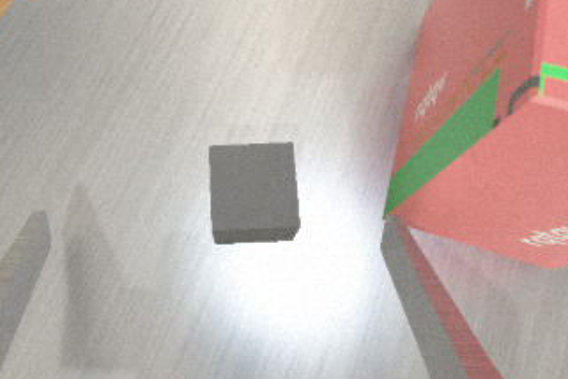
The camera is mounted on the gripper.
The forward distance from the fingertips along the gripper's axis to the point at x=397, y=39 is 5 centimetres.
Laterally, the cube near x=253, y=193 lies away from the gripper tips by 1 centimetre to the right.
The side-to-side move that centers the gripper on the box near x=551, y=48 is 5 centimetres to the right.
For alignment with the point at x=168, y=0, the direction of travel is left.
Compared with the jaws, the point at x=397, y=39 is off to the right.
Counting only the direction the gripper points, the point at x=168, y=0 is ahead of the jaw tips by 7 centimetres.
